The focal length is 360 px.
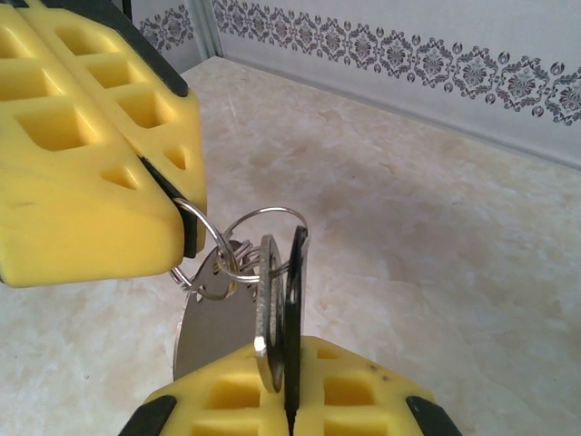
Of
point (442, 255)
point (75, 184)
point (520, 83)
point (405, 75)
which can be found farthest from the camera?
point (405, 75)

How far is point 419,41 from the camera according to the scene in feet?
1.65

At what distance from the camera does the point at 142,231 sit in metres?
0.07

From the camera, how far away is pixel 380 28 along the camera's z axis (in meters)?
0.53

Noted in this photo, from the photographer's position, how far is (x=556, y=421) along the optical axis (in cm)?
27.0

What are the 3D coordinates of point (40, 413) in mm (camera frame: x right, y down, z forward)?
(-225, 173, 318)

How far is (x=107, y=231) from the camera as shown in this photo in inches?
2.57

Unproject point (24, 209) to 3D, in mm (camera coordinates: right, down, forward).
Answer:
(-45, -2, 60)

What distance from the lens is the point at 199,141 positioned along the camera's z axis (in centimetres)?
8.3

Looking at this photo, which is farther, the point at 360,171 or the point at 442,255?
the point at 360,171

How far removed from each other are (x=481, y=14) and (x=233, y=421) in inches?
20.83

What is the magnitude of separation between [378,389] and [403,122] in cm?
53.2

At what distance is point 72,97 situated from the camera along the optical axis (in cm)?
7.0

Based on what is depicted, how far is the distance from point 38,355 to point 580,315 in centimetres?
51.9

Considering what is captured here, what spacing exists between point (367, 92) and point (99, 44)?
1.917ft

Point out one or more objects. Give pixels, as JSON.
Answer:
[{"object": "jagged silvery strip", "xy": [268, 310]}, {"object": "key", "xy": [295, 291]}, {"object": "keyring", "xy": [207, 322]}]

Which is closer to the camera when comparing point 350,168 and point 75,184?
point 75,184

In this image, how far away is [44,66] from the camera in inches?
2.81
